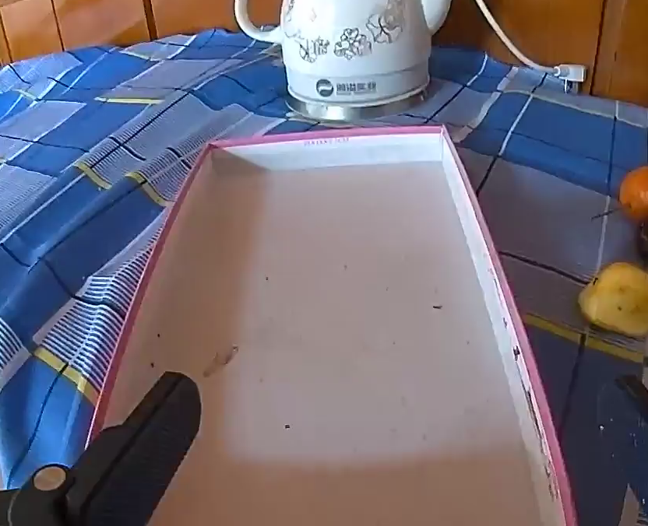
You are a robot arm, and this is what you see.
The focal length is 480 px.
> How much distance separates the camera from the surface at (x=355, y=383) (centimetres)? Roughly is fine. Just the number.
22
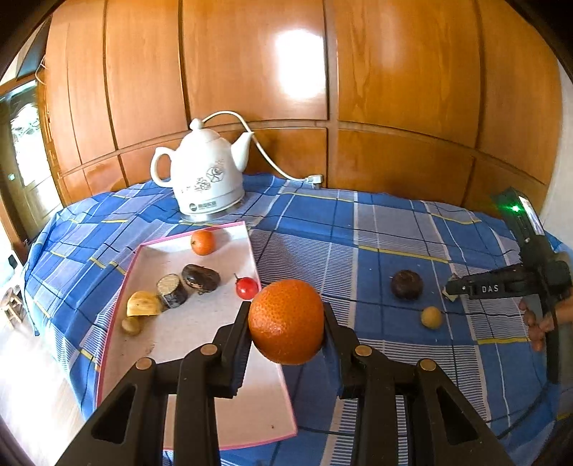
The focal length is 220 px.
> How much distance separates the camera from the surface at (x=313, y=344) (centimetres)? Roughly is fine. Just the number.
9
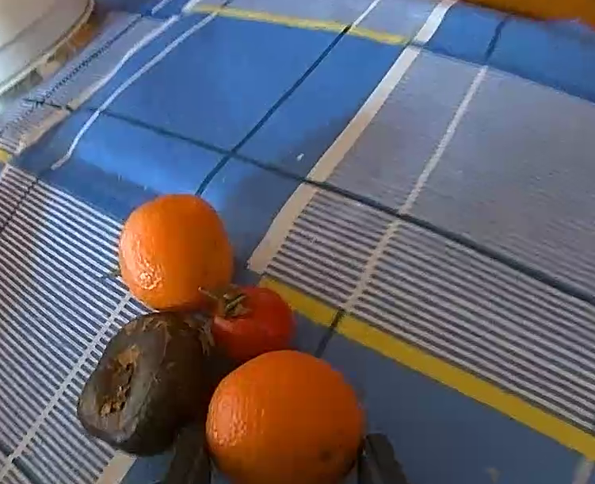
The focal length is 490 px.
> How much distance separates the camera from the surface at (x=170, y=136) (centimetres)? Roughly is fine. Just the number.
23
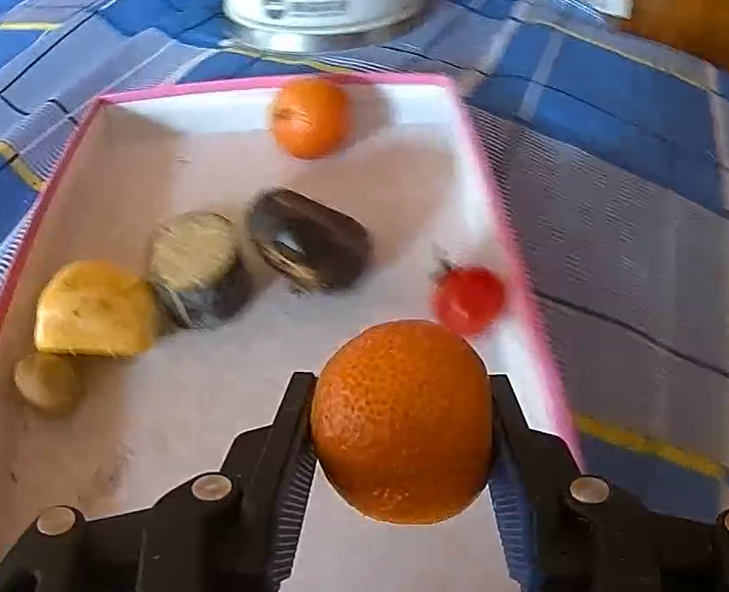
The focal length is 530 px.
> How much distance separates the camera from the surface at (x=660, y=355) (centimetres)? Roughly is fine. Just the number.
19
